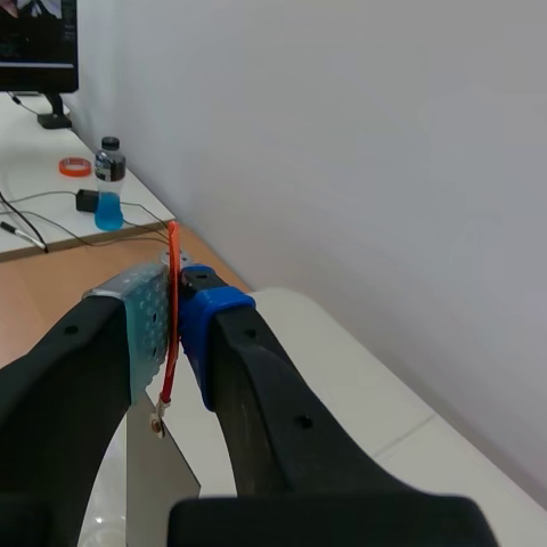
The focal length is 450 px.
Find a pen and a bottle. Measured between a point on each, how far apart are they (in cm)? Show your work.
Pen: at (7, 227), depth: about 103.1 cm
Bottle: at (108, 160), depth: about 99.4 cm
Gap in the image plane: about 28.6 cm
Depth gap = 103.1 - 99.4 = 3.7 cm
Total distance = sqrt(gap in the image plane^2 + depth gap^2) = sqrt(28.6^2 + 3.7^2) = 28.8 cm
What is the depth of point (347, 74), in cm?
68.2
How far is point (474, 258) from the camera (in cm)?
59.0
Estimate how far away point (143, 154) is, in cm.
130.0
